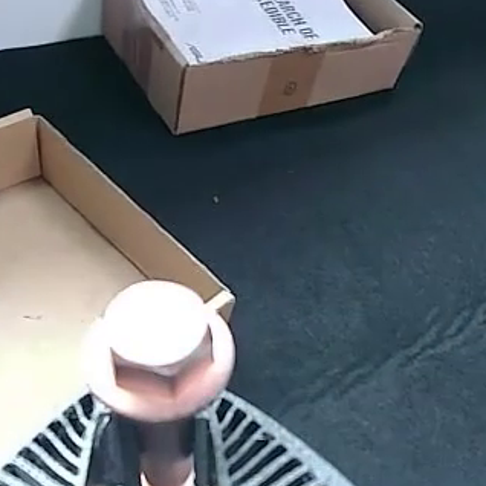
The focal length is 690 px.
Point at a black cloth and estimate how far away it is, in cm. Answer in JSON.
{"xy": [466, 255], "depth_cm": 42.5}
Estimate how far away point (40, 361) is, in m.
0.307
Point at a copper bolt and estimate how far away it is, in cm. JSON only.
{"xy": [161, 347], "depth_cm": 9.3}
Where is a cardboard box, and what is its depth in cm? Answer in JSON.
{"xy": [194, 95], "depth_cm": 41.4}
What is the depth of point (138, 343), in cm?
9.3
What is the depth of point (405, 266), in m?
0.407
